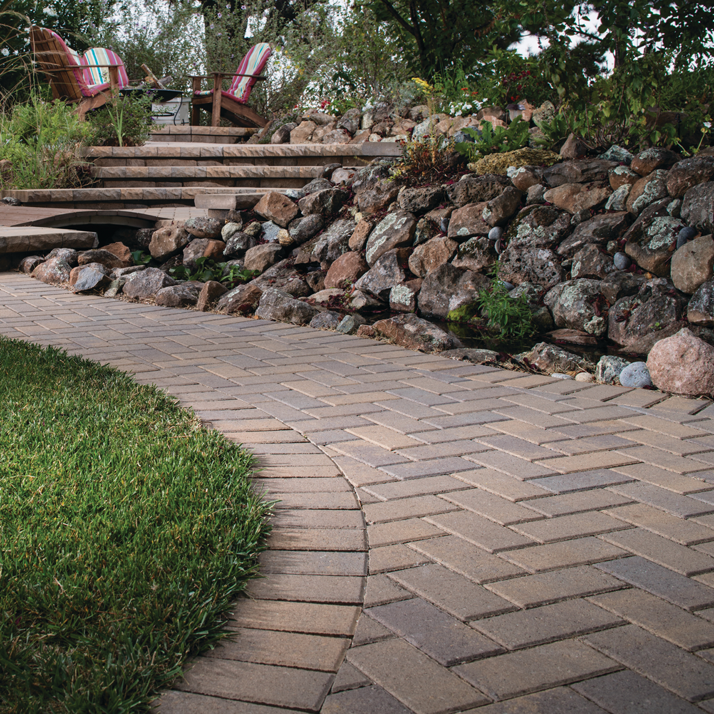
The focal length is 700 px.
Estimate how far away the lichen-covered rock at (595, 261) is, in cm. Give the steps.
Edges: (571, 267), (614, 267)
Real size: about 31.8 cm
Size in the image = 614 - 571 = 43 px
Distance = focal length * real size / size in the image = 700 * 31.8 / 43 = 517.7 cm
